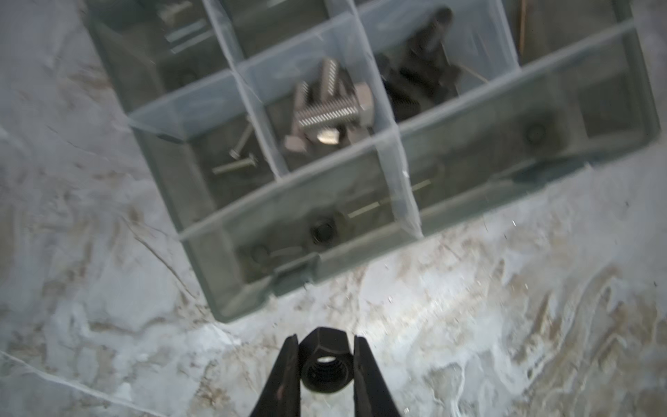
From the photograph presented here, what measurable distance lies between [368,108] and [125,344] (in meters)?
0.276

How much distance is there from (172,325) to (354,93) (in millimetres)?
233

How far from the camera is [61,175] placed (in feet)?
0.648

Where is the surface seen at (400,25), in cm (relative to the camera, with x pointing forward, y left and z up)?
(15.8, -4.8, 12.1)

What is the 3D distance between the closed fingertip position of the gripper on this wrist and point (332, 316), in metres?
0.115

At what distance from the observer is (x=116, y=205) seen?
0.654ft

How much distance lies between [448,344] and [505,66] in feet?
0.646

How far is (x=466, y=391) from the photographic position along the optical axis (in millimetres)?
210

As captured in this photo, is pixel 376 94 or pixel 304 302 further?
pixel 304 302

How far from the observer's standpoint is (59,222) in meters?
0.202

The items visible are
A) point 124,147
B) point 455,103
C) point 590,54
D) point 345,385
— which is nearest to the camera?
point 345,385

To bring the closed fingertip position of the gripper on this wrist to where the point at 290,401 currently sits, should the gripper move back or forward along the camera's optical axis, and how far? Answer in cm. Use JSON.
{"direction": "back", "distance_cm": 2.5}

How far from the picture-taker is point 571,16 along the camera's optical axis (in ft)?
0.516

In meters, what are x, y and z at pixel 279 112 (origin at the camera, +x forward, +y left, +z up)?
(0.187, 0.040, 0.079)

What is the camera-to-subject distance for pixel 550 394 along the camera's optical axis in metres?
0.209

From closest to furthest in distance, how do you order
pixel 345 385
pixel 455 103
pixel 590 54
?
pixel 345 385, pixel 455 103, pixel 590 54

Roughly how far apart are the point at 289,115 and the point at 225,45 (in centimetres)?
6.5

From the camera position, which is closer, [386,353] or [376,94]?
[376,94]

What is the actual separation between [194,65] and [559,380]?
1.302 feet

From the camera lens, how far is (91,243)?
203 mm

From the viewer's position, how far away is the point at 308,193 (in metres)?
0.195

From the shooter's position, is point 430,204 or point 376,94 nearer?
point 376,94

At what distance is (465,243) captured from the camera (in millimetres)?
197

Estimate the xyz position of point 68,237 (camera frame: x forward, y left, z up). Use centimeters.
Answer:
(20.3, 22.5, -1.4)

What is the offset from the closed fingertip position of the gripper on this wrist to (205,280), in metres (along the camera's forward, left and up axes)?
(0.064, 0.082, 0.012)

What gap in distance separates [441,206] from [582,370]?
18.8cm

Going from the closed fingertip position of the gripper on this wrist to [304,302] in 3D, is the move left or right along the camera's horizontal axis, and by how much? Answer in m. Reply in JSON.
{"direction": "left", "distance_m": 0.021}
